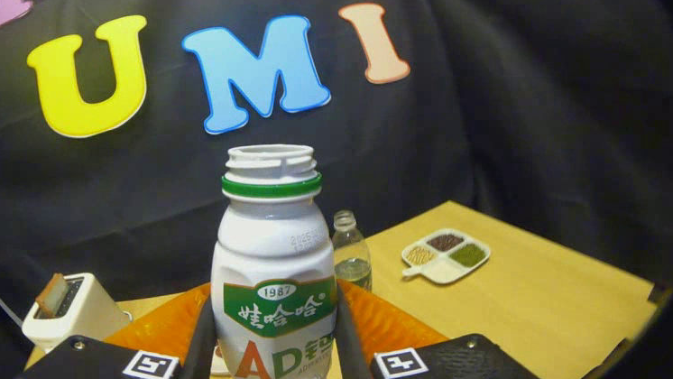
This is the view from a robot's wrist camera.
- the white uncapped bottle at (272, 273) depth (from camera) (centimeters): 10
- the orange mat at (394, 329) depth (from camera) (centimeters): 10
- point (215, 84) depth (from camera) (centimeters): 60
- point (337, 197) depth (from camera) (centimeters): 81
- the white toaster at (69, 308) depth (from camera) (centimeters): 29
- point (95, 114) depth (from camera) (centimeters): 47
